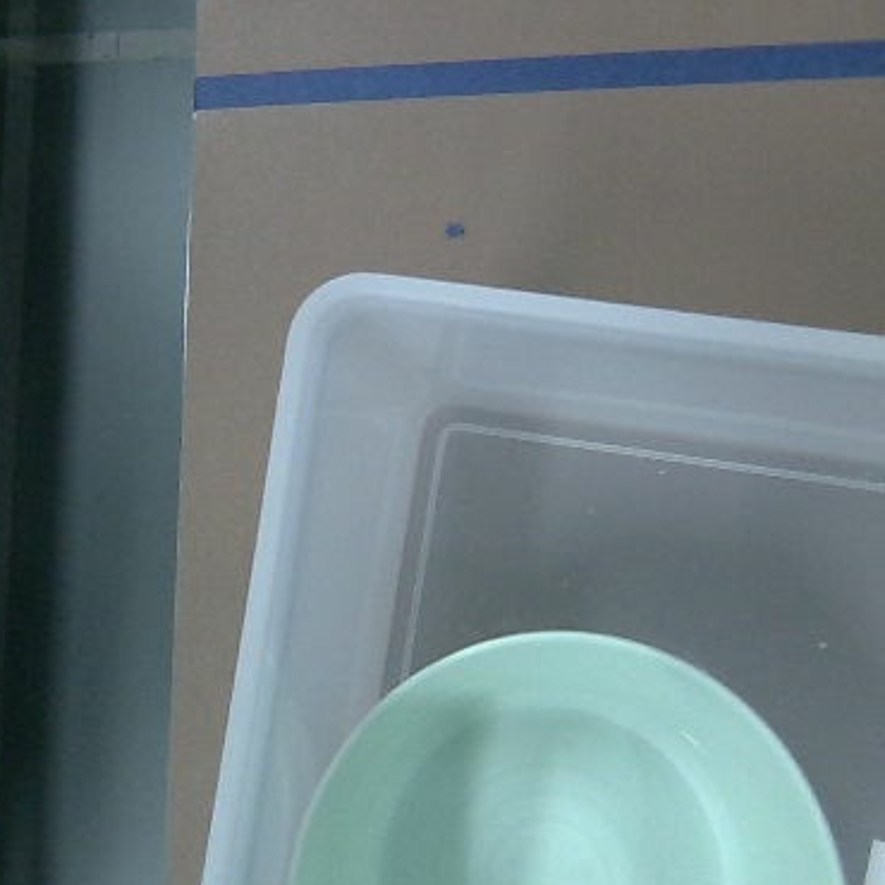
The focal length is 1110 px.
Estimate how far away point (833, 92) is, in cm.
29.4
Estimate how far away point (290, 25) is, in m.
0.323
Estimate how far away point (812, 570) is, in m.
0.285
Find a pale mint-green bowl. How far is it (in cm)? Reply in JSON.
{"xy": [560, 833], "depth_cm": 28.9}
